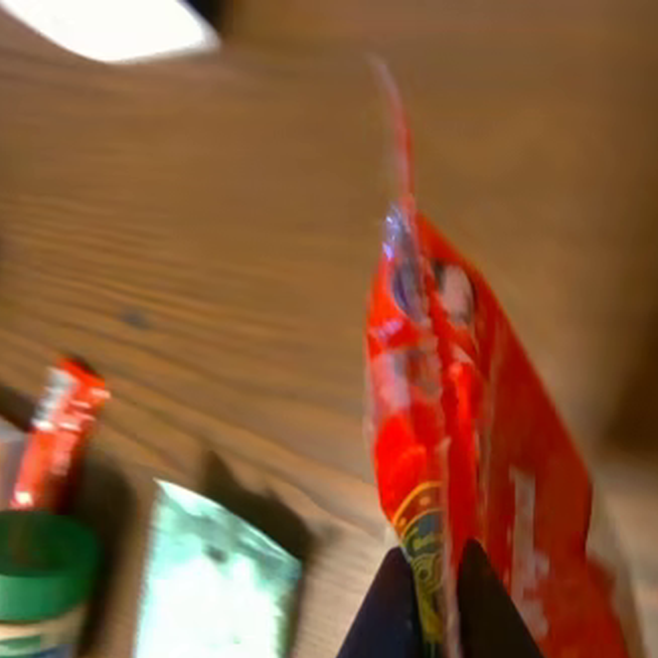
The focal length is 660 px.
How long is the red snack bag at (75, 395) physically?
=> 8.6 cm.
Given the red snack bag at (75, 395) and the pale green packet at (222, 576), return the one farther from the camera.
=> The red snack bag lies farther out.
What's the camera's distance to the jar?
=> 30.0 cm from the camera.
